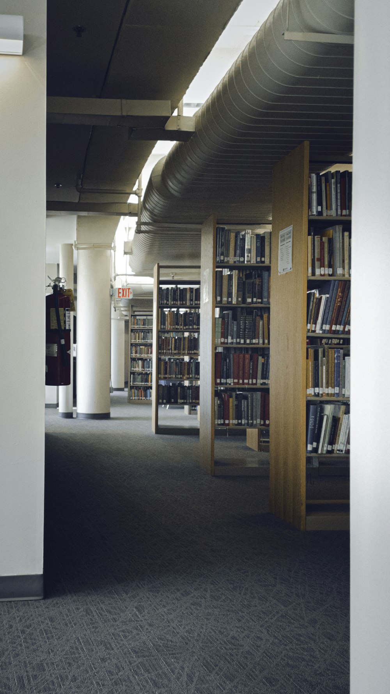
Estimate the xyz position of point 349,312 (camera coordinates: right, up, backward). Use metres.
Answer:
(1.05, 0.24, -4.14)

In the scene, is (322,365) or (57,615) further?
(322,365)

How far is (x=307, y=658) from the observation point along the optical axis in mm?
2275

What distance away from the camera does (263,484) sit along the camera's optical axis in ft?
18.5

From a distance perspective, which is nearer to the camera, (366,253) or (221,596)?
(366,253)

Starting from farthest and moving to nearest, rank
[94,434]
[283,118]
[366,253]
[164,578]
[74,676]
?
[94,434] → [283,118] → [164,578] → [74,676] → [366,253]

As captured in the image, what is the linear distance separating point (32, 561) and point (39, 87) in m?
2.22

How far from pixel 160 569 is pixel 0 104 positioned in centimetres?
245

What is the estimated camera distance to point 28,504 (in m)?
2.84

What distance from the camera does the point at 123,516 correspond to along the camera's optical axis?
4293 millimetres

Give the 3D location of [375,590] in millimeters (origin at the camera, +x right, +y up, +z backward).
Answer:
(347, -467, -1169)

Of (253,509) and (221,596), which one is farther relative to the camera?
(253,509)

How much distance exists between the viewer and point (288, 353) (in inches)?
167

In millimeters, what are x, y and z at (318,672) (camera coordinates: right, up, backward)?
(438, -1158, -2168)

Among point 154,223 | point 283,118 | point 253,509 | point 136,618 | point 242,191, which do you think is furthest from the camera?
point 154,223

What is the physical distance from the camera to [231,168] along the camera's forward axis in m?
4.96

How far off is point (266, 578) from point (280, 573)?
0.37 feet

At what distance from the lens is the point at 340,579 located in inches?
122

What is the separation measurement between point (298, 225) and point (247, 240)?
1803 millimetres

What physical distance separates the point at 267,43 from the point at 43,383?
2.04 m

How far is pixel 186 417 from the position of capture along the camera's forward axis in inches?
467

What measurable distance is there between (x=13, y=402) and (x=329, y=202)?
8.22 feet

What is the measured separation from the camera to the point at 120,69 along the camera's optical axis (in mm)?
4852
